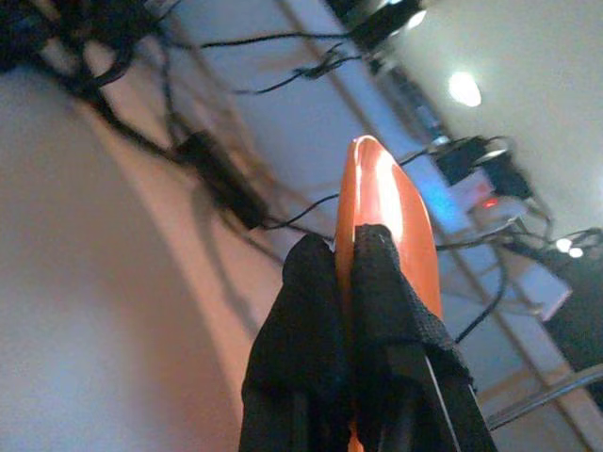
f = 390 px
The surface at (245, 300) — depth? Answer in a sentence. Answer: From where the picture was taken, the surface at (245, 300) is about 34.7 centimeters away.
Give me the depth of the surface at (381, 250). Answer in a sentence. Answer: Along the camera's viewing axis, the surface at (381, 250) is 7.9 centimeters out.
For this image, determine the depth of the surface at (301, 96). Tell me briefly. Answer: The surface at (301, 96) is at a depth of 48.1 centimeters.
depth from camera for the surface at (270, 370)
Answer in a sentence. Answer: The surface at (270, 370) appears at a camera distance of 6.0 centimeters.
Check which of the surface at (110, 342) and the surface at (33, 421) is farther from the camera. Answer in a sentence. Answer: In terms of distance to the camera, between the surface at (110, 342) and the surface at (33, 421) the larger belongs to the surface at (110, 342).
